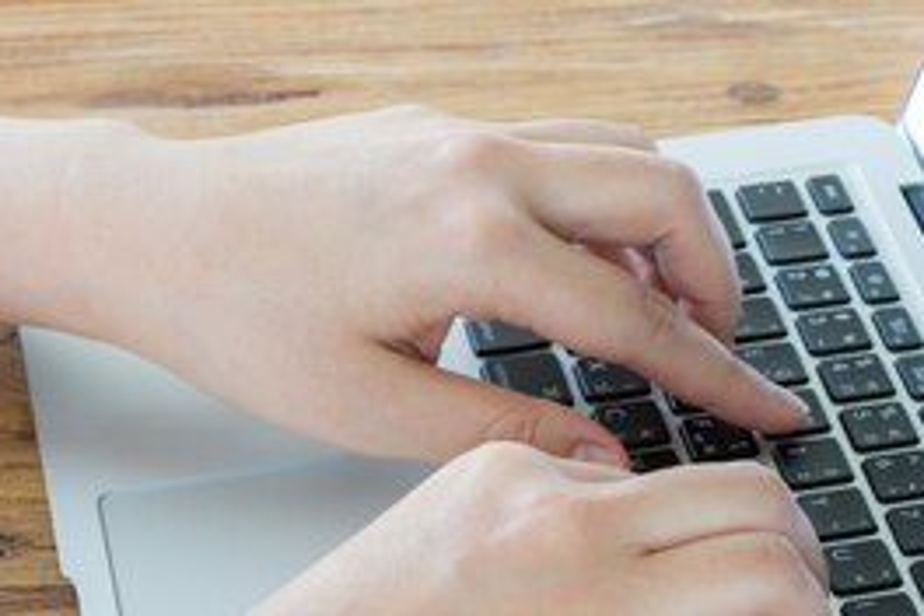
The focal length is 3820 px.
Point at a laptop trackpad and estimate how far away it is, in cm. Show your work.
Pixel: (229, 547)
Endpoints: (117, 603), (411, 463)
Apparent span = √((411 − 117)² + (603 − 463)²) = 326 px
True span ≈ 7.2 cm
Distance from the camera = focal length × true span ÷ apparent span = 3820 × 7.2 ÷ 326 = 84.4 cm
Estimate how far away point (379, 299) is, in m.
0.849
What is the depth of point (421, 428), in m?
0.855
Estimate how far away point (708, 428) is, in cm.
89.9
